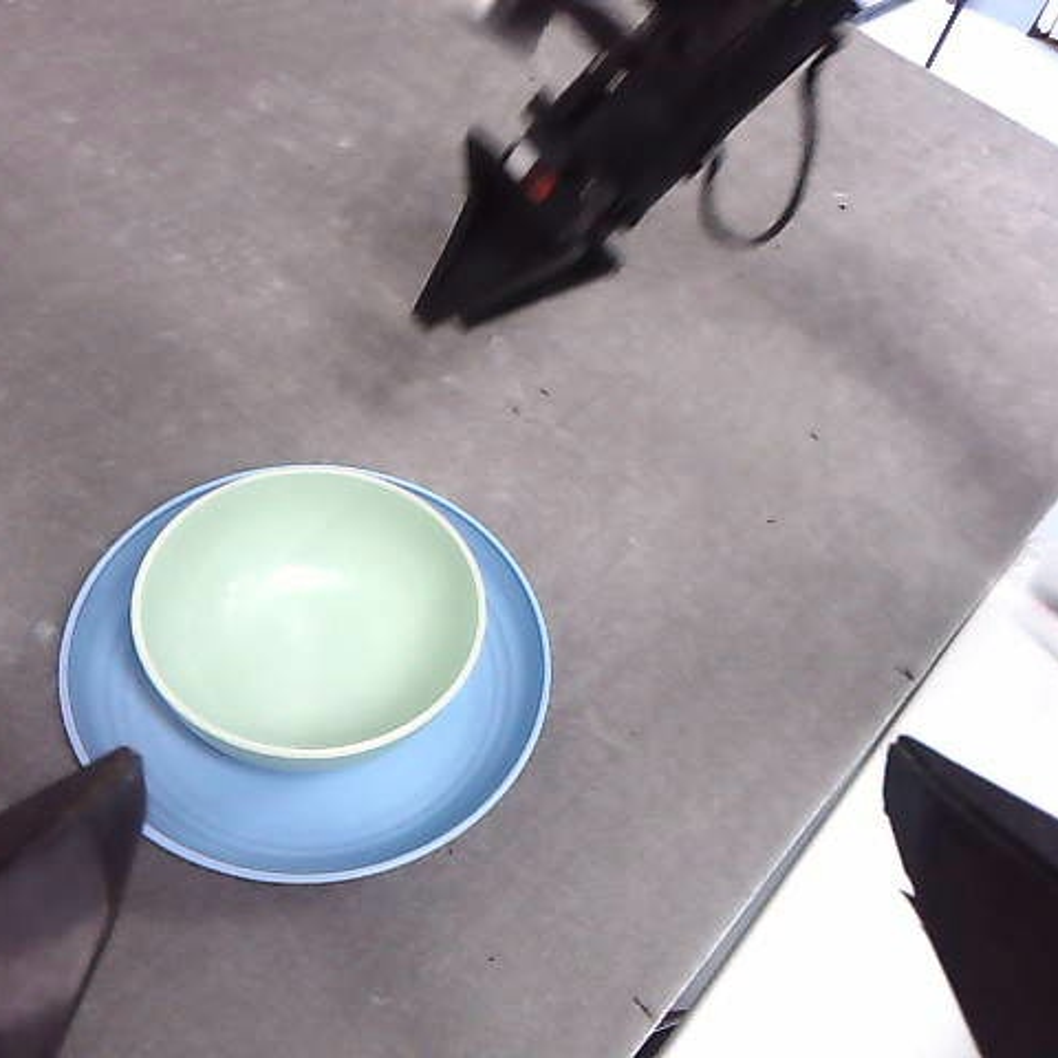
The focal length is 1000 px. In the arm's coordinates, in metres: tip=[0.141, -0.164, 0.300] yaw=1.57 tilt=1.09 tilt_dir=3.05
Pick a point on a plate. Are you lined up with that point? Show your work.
Plate: at (459, 761)
Going straight down, the gripper lands: below the picture
Error right in the picture: about 0.015 m
Error up in the picture: about 0.146 m
Picture right, in the arm's axes = (cos(yaw), sin(yaw)) = (cos(1.57), sin(1.57)) = (0.001, 1.000)
Picture up, in the arm's axes = (-sin(yaw), cos(yaw)) = (-1.000, 0.001)
Move = error right * picture right + error up * picture up = 0.015 * (0.001, 1.000) + 0.146 * (-1.000, 0.001) = (-0.146, 0.015) m
Goal = tip + move = (0.141, -0.164) + (-0.146, 0.015) = (-0.005, -0.149) m
Distance to move = sqrt((-0.146)^2 + 0.015^2) = 0.147 m
Lined up (within 0.02 m)? 0.147 >= 0.02, so no
